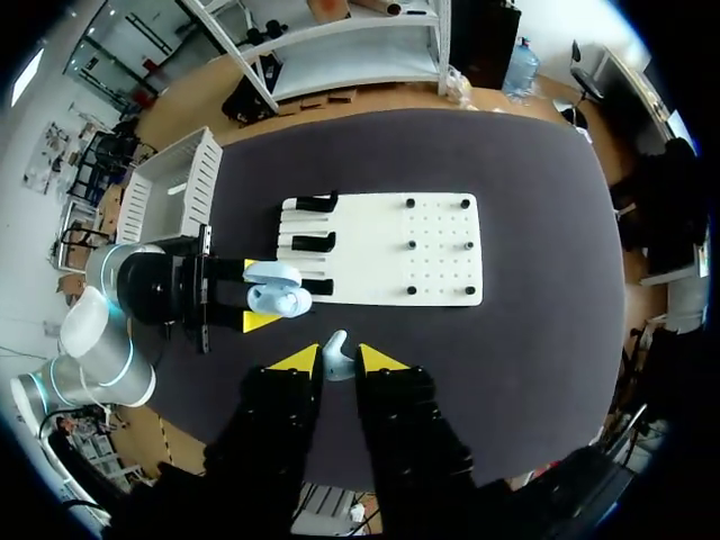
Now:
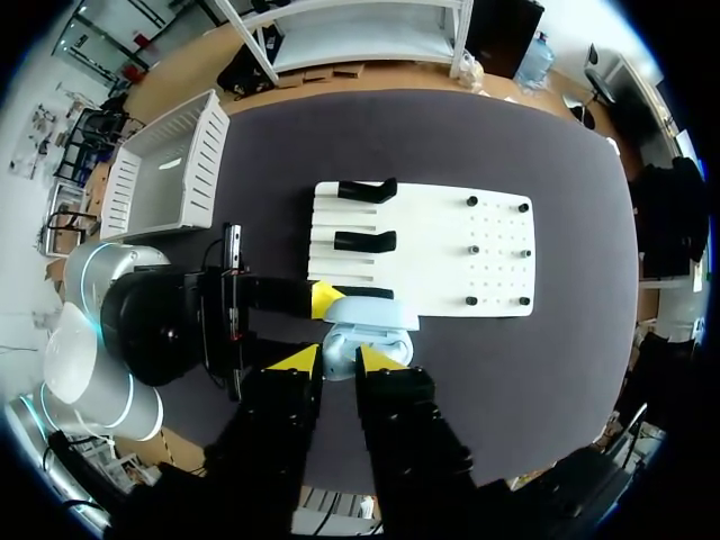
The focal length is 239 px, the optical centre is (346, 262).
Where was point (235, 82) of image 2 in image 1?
[238, 111]
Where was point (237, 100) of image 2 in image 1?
[241, 128]
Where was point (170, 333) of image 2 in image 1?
[158, 288]
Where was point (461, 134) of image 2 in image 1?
[406, 146]
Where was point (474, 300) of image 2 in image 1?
[414, 290]
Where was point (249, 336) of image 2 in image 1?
[214, 303]
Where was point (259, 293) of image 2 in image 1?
[217, 266]
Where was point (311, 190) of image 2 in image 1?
[280, 206]
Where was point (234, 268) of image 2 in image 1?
[205, 253]
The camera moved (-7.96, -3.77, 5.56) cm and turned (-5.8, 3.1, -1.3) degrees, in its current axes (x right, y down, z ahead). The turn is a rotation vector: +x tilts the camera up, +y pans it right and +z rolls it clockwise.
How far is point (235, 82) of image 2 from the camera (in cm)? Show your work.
Same point in image 1: (238, 111)
Lens distortion: too large to triangulate
Depth by eye ~ 108.1 cm
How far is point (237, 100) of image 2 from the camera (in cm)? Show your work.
Same point in image 1: (241, 128)
Lens distortion: too large to triangulate
Depth by eye ~ 123.0 cm
